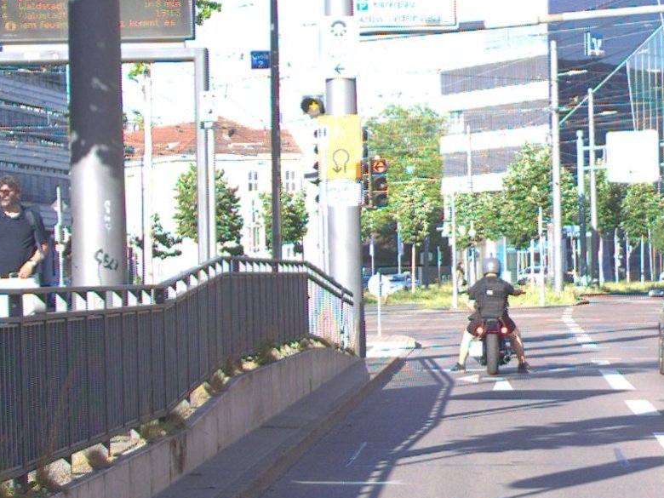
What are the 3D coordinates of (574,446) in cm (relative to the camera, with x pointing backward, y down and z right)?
(-2442, 165, 203)

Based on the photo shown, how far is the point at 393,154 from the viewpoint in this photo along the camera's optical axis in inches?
1562

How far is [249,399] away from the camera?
21901mm

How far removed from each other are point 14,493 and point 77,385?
2.07 meters

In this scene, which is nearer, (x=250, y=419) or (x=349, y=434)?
(x=250, y=419)

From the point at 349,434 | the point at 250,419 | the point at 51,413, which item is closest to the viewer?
the point at 51,413

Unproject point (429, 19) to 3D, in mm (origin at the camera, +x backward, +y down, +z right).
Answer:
(-48733, -3804, 1621)

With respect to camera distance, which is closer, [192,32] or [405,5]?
[192,32]

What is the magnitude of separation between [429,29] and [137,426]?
3239 cm

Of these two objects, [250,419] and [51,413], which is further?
[250,419]

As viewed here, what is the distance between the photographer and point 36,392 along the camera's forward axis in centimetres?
1352

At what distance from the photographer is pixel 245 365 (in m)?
22.6

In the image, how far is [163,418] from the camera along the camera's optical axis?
18061 mm

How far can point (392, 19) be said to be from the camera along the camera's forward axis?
1919 inches

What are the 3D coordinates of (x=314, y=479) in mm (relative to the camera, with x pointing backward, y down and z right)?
(-20630, 1619, -125)

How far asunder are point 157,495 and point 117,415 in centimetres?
71

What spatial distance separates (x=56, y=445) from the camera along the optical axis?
14.1 m

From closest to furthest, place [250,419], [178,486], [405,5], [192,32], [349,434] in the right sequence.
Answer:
[178,486]
[250,419]
[192,32]
[349,434]
[405,5]

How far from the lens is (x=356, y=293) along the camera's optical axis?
37331 mm

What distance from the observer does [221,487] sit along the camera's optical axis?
60.3 ft

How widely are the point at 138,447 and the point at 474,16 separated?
3206 cm

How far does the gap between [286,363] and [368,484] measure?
6.14m

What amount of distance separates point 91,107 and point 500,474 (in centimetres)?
439
